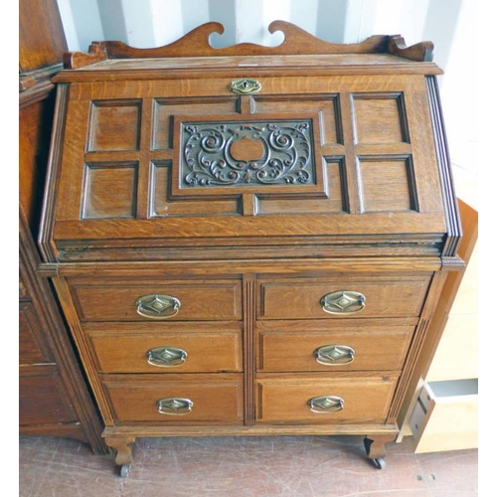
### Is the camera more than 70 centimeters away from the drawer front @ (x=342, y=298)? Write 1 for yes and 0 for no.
1

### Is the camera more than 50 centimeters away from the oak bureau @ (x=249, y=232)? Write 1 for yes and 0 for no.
1

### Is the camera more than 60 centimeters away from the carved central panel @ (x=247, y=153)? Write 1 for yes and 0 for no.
1

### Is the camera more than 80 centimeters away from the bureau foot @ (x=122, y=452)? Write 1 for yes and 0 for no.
1

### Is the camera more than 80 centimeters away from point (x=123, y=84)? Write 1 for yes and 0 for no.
1

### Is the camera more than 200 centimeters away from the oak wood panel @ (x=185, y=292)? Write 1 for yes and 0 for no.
0

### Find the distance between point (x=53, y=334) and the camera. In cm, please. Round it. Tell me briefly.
The depth is 131 centimeters.

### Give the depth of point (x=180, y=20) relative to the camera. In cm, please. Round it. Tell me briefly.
I'd estimate 146 centimeters.

